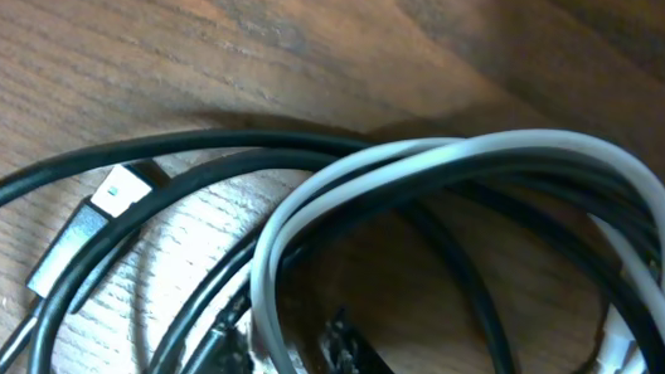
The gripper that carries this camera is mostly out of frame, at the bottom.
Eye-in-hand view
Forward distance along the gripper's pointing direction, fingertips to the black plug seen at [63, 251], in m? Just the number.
0.018

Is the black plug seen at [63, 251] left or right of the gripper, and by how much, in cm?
5.5 left

